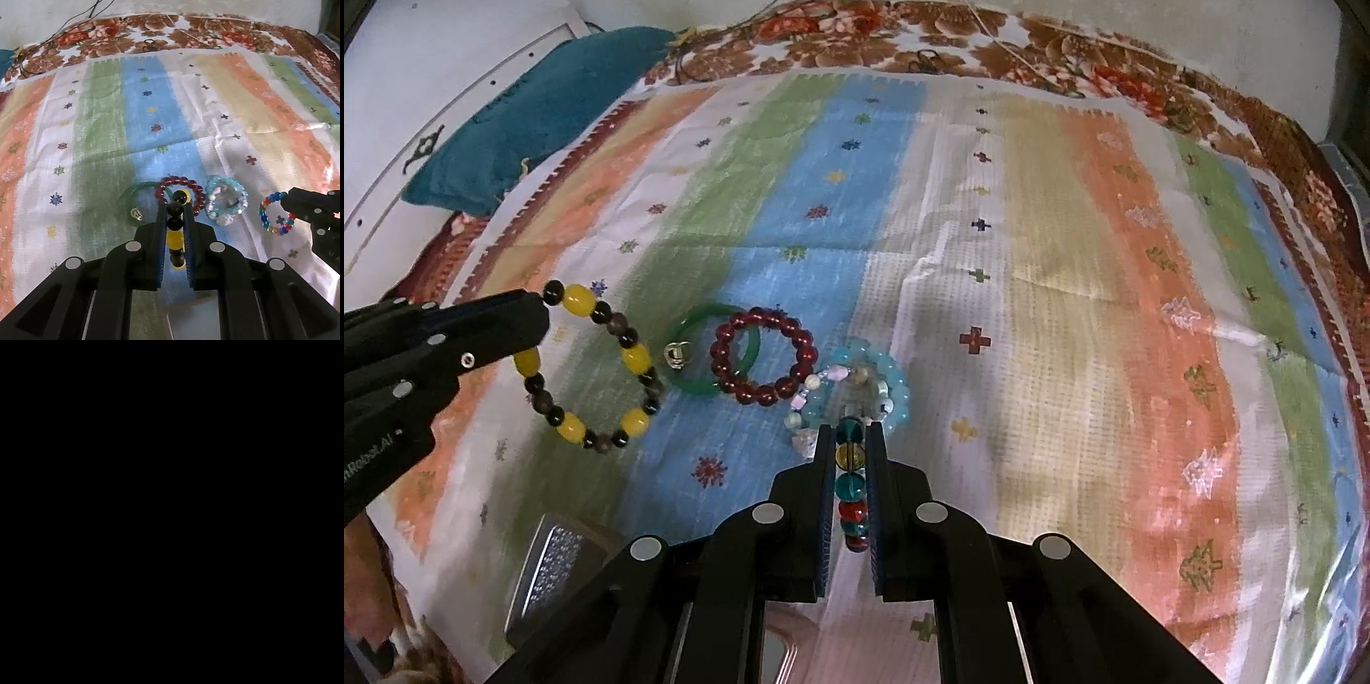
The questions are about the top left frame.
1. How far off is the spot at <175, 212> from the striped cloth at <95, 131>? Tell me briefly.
About 28.9 cm.
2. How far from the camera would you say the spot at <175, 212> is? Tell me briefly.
Its depth is about 11.8 cm.
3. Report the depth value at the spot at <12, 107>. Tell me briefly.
Maybe 39.8 cm.
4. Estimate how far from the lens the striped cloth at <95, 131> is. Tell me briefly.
It's 34.8 cm away.
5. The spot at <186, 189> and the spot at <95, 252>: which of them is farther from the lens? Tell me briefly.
the spot at <186, 189>
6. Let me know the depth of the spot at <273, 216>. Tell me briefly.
Looks like 25.5 cm.
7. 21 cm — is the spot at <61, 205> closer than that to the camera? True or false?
False.
